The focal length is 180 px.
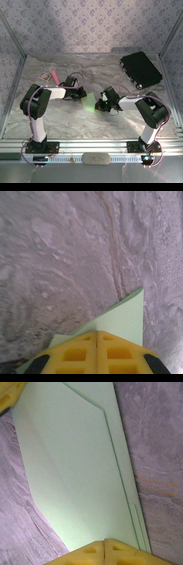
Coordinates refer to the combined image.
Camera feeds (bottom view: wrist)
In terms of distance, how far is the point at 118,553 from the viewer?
0.07m

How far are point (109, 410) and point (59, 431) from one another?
0.118 ft

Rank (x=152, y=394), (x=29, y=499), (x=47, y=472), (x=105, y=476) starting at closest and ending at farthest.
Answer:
(x=152, y=394) → (x=105, y=476) → (x=47, y=472) → (x=29, y=499)

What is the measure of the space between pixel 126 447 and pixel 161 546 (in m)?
0.04

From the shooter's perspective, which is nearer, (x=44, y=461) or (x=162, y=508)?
(x=162, y=508)

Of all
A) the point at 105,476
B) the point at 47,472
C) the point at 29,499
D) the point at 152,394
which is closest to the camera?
the point at 152,394

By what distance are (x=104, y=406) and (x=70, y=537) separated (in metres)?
0.08

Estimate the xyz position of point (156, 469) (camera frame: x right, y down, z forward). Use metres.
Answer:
(0.023, -0.002, 0.065)

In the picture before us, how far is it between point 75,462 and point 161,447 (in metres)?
0.05

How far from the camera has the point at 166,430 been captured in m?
0.06

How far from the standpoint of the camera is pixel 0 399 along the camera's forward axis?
0.11 meters

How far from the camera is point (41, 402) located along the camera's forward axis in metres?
0.11

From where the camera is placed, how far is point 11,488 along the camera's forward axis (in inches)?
7.04

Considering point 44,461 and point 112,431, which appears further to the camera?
point 44,461

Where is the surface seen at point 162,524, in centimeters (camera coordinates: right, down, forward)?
(2.7, 2.0, 6.8)

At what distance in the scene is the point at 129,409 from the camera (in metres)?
0.07

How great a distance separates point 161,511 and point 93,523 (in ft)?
0.13

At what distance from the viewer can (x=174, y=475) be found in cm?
6.1

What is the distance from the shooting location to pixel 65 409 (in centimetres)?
9.1

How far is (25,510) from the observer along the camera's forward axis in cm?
16.4

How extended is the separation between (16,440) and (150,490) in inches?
4.55

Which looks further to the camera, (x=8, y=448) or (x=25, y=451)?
(x=8, y=448)

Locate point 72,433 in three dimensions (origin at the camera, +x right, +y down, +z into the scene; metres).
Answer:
(-0.009, -0.020, 0.092)
